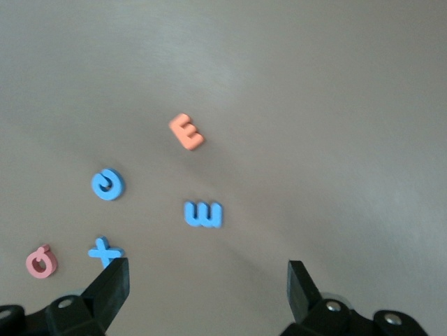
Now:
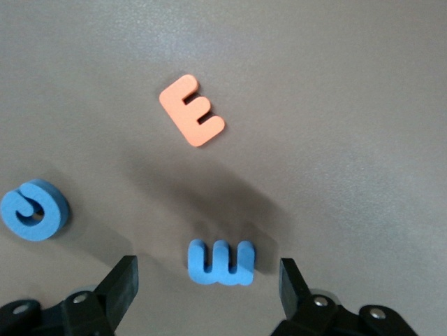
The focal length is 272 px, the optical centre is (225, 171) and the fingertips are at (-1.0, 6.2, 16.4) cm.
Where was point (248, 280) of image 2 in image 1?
[218, 224]
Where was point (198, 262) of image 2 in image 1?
[190, 213]
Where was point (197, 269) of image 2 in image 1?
[190, 217]
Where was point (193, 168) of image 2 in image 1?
[185, 160]
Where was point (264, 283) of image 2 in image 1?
[228, 227]
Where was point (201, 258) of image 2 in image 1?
[192, 211]
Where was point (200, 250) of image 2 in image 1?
[191, 207]
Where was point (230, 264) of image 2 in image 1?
[208, 215]
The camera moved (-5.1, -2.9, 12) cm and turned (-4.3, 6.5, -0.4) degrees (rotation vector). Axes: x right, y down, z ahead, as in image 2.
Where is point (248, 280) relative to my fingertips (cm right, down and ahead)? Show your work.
Same point in image 1: (218, 224)
Lens distortion: small
Without the rotation = (218, 224) rotated by (4.3, -6.5, 0.4) degrees = (187, 203)
Disparity in y = 203 - 280 = -77 px
Pixels from centre = 203 - 171 = 32 px
Depth = (focal length * move down - pixels from centre * move ahead) / disparity = (272 * (-2.9) - 32 * 12) / (-77) = (-788.8 - 384) / (-77) = -1172.8 / (-77) = 15.2 cm
Right of the camera = (x - centre x) * depth / focal length = (248 - 225) * 15.2 / 272 = 1.3 cm
Down from the camera = (y - centre y) * depth / focal length = (280 - 171) * 15.2 / 272 = 6.1 cm
Offset = (right, down, depth) - fingertips = (1.3, 6.1, 15.2) - (-1.0, 6.2, 16.4) = (2.3, -0.1, -1.2) cm
If I closed now, would that point be between the fingertips? maybe
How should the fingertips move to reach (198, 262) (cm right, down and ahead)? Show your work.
Same point in image 1: (190, 213)
Lens distortion: small
Without the rotation = (190, 213) rotated by (4.3, -6.5, 0.4) degrees = (158, 193)
Disparity in y = 193 - 262 = -69 px
Pixels from centre = 193 - 171 = 22 px
Depth = (focal length * move down - pixels from centre * move ahead) / disparity = (272 * (-2.9) - 22 * 12) / (-69) = (-788.8 - 264) / (-69) = -1052.8 / (-69) = 15.3 cm
Right of the camera = (x - centre x) * depth / focal length = (198 - 225) * 15.3 / 272 = -1.5 cm
Down from the camera = (y - centre y) * depth / focal length = (262 - 171) * 15.3 / 272 = 5.1 cm
Offset = (right, down, depth) - fingertips = (-1.5, 5.1, 15.3) - (-1.0, 6.2, 16.4) = (-0.5, -1.1, -1.1) cm
If I closed now, would that point be between the fingertips? maybe
